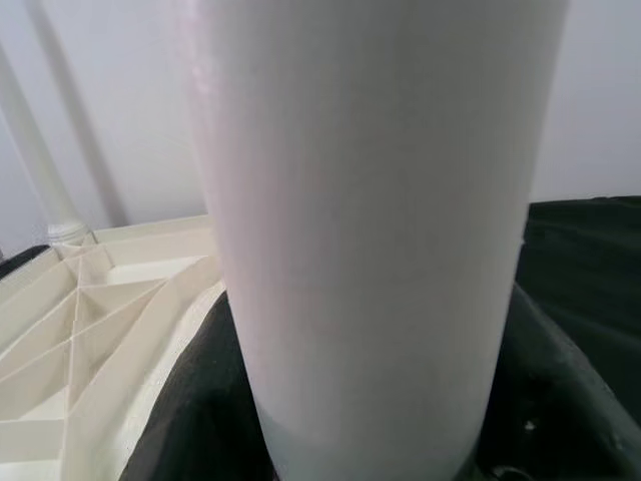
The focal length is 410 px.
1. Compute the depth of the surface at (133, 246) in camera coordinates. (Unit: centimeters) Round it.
54 centimeters
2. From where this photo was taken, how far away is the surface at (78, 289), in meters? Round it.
0.48 meters
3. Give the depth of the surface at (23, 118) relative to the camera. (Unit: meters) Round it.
0.50 meters
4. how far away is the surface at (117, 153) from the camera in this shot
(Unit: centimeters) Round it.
58 centimeters
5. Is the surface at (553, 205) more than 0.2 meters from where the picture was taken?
yes
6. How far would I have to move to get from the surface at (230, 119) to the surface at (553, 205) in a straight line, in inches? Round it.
19 inches
